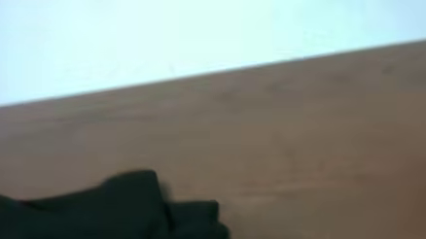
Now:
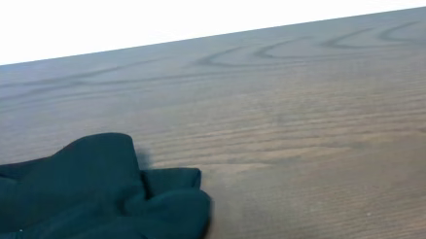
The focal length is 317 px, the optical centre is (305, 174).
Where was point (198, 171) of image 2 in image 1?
[216, 203]
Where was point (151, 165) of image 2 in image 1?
[172, 197]
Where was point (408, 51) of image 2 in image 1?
[410, 83]
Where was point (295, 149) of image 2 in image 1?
[305, 180]
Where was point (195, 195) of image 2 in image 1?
[214, 227]
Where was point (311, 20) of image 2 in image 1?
[319, 55]
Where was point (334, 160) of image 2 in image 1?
[341, 191]
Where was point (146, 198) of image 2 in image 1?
[170, 230]
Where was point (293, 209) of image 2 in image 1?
[304, 238]
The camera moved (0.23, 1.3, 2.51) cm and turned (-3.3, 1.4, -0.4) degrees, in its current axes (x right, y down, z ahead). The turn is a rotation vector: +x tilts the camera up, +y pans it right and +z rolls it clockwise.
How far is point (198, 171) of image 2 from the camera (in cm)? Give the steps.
Match in image 1: (216, 203)
Lens distortion: small
Corrected for the turn = (216, 203) rotated by (3.3, -1.4, 0.4) degrees = (208, 184)
Disparity in y = 184 - 171 = 13 px
Pixels from centre = 184 - 174 = 10 px
Depth = (focal length * move down - pixels from centre * move ahead) / disparity = (317 * 1.3 - 10 * 2.51) / 13 = (412.1 - 25.1) / 13 = 387 / 13 = 29.8 cm
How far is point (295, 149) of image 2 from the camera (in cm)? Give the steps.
Match in image 1: (305, 180)
Lens distortion: small
Corrected for the turn = (305, 180) rotated by (3.3, -1.4, 0.4) degrees = (297, 162)
Disparity in y = 162 - 149 = 13 px
Pixels from centre = 162 - 174 = -12 px
Depth = (focal length * move down - pixels from centre * move ahead) / disparity = (317 * 1.3 - (-12) * 2.51) / 13 = (412.1 - (-30.12)) / 13 = 442.22 / 13 = 34.0 cm
